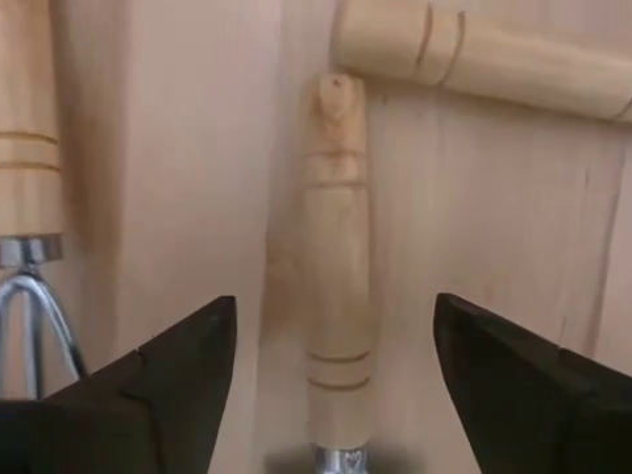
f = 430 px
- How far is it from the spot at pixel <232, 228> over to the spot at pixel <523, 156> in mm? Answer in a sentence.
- The distance separating the spot at pixel <232, 228> and the spot at pixel <523, 156> is roughly 81mm.
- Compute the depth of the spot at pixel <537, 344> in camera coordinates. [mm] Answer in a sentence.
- Seen from the camera, the spot at pixel <537, 344> lies at a depth of 79mm.
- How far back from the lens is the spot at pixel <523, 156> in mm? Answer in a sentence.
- The distance from the camera to the spot at pixel <523, 156> is 115mm.
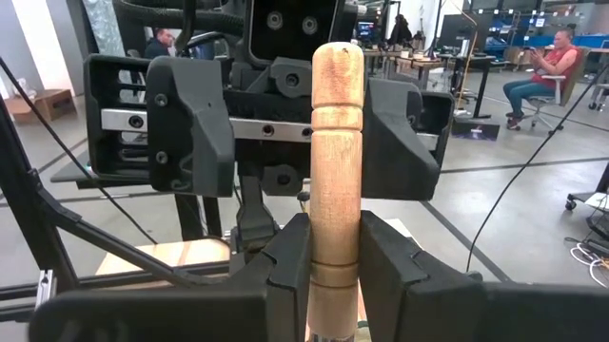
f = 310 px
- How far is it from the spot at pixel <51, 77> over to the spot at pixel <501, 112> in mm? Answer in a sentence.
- The distance separating the spot at pixel <51, 77> and the spot at pixel <501, 112> is roughly 7195mm.
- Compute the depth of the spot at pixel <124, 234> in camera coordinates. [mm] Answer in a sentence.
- Seen from the camera, the spot at pixel <124, 234> lies at a depth of 2208mm.
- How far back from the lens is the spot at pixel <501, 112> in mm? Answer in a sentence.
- The distance from the camera to the spot at pixel <501, 112> is 4920mm.
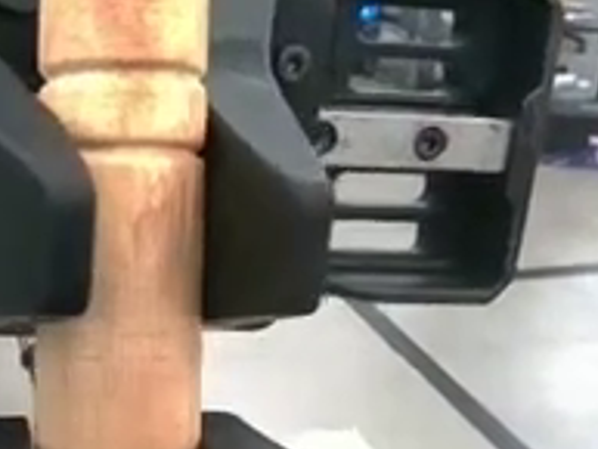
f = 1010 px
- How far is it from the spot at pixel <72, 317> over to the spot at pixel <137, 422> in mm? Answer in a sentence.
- The distance separating the spot at pixel <72, 317> and the spot at pixel <137, 422> is roughly 13mm.
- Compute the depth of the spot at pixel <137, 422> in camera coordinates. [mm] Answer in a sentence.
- Seen from the camera, the spot at pixel <137, 422> lies at a depth of 95mm.
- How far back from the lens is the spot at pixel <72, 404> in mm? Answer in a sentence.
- The distance from the camera to the spot at pixel <72, 404> is 95mm.
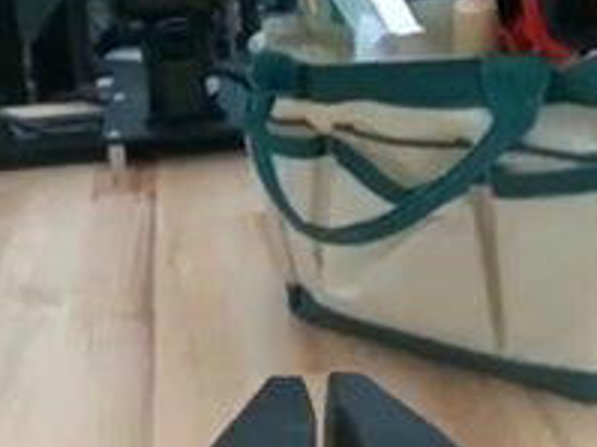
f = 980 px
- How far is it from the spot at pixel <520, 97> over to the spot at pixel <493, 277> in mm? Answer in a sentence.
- The distance separating the spot at pixel <520, 97> and the spot at pixel <493, 277> is roughly 79mm.
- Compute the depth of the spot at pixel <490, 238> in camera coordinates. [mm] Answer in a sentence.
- Seen from the camera, the spot at pixel <490, 238> lies at a depth of 397mm.
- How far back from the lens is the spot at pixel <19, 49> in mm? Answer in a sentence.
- The distance from the camera to the spot at pixel <19, 49> is 1210mm.
